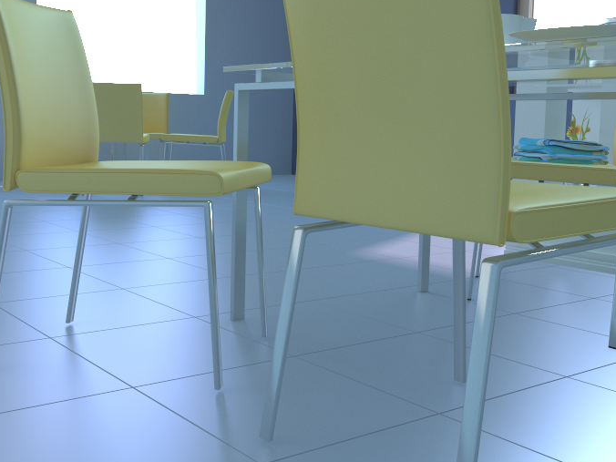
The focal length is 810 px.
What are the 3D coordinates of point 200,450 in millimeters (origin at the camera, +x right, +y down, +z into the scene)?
(-152, 309, 1155)

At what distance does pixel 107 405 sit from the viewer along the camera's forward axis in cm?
133

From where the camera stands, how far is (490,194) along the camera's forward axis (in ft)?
3.00

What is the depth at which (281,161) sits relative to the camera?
24.8 feet

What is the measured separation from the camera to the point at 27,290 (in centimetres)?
218

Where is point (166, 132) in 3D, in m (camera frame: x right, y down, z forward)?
(-1.13, -0.78, 6.39)

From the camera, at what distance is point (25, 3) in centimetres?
156

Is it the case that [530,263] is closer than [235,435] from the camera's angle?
No

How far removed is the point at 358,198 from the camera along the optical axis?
105 cm

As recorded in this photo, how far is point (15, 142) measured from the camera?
1426 mm

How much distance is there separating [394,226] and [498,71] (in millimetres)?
231

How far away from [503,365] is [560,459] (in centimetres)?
45

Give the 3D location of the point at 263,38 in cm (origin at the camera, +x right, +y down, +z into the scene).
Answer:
(-40, -175, 729)

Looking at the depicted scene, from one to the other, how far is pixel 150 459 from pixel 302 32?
0.62m

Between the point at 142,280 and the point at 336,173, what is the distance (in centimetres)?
140

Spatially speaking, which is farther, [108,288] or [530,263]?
[530,263]

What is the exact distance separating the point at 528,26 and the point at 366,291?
0.99m

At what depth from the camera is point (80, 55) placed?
171 centimetres

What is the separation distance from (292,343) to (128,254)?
1.24m

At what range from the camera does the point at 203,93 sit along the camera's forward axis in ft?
22.9

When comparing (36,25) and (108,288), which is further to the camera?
(108,288)

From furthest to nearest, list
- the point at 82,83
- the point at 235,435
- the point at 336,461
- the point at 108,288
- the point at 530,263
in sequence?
the point at 530,263, the point at 108,288, the point at 82,83, the point at 235,435, the point at 336,461

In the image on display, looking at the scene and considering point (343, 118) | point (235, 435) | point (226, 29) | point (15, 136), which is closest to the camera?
point (343, 118)
